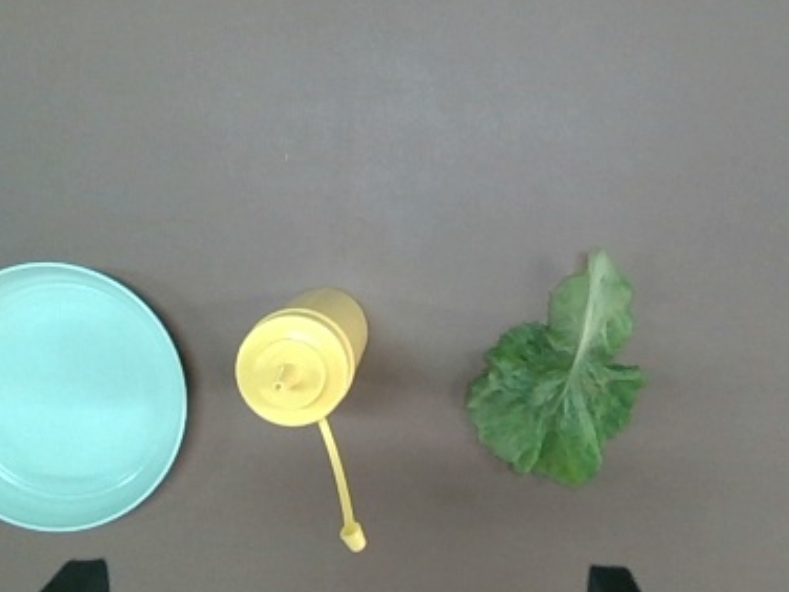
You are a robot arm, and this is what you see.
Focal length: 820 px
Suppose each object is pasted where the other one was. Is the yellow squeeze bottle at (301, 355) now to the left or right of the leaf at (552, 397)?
Right
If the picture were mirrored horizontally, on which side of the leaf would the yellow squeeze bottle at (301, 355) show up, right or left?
Right
